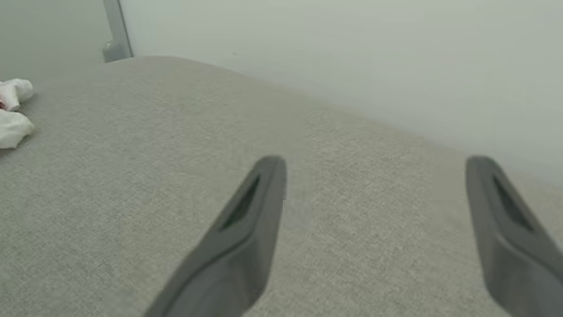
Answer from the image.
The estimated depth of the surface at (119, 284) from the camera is 0.294 meters.
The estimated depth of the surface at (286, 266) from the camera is 0.290 meters.
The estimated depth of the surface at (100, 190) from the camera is 0.375 meters.
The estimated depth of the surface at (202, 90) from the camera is 0.542 meters.
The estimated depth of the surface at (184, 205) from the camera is 0.351 meters.
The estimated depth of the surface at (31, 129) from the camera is 0.459 meters.
